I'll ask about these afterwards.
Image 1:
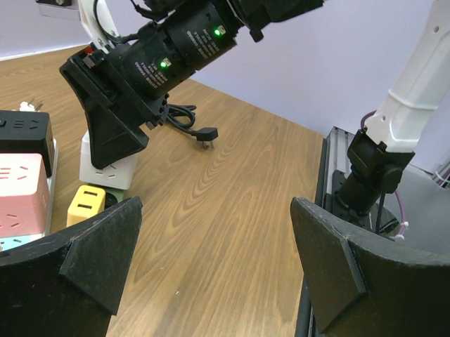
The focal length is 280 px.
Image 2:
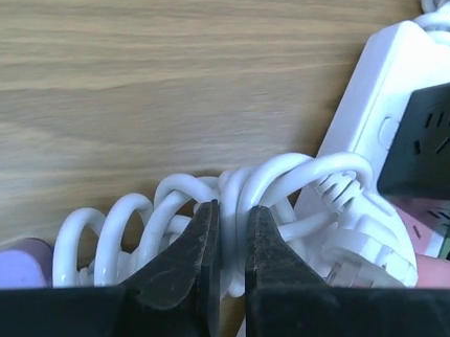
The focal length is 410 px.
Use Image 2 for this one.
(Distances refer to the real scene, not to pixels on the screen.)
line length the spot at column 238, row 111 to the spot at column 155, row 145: 4.6 cm.
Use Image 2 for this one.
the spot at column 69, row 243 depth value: 16.5 cm.
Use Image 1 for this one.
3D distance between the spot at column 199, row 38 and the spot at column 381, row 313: 23.8 cm.
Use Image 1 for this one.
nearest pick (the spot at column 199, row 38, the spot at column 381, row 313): The spot at column 381, row 313.
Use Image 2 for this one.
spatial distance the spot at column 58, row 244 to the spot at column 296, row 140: 12.5 cm.
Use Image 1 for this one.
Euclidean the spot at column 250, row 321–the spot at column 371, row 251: 26.8 cm.
